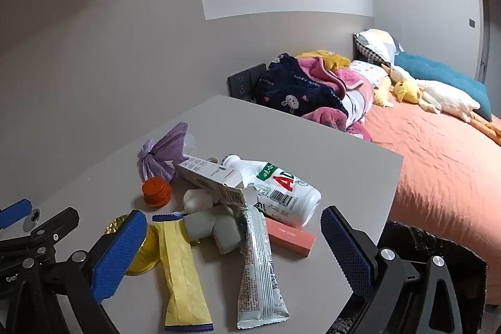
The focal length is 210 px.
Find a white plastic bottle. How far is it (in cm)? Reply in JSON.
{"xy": [287, 199], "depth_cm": 22.9}
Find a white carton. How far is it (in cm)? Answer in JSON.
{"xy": [203, 173], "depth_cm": 26.4}
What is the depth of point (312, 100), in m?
0.542
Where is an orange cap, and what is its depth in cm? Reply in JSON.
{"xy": [157, 192], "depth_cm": 27.3}
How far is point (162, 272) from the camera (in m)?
0.209
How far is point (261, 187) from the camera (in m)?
0.256
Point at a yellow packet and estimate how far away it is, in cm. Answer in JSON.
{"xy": [188, 314], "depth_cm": 15.5}
